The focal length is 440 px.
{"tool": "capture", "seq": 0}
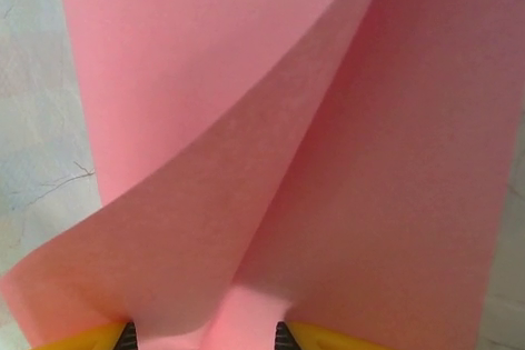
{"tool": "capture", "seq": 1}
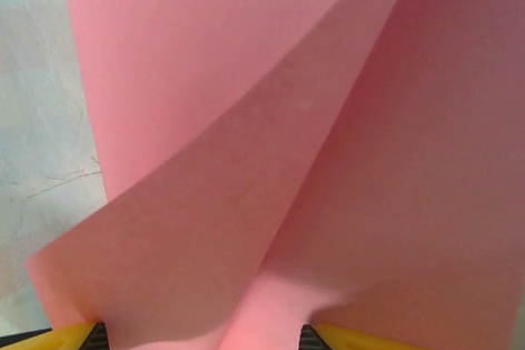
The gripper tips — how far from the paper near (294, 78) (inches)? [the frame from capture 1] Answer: roughly 2.3 inches
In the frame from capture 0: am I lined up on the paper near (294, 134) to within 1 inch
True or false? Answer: false
